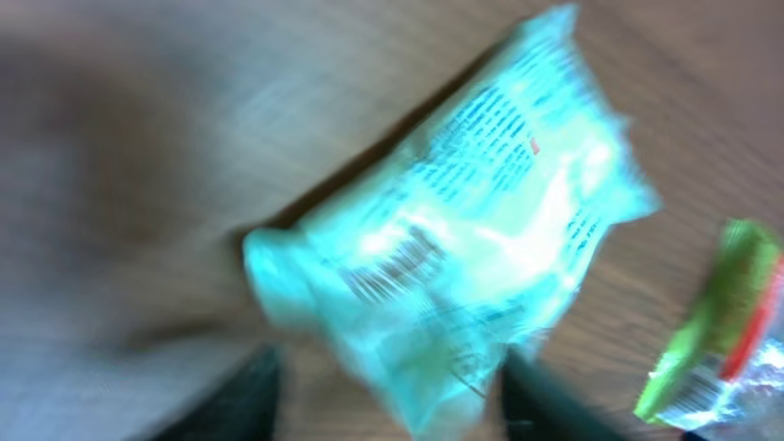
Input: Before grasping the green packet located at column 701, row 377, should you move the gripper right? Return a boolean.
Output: true
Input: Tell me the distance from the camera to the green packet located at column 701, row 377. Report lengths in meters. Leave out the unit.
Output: 0.233
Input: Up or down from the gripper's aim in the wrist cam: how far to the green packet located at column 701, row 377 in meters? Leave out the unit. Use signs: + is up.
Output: -0.111
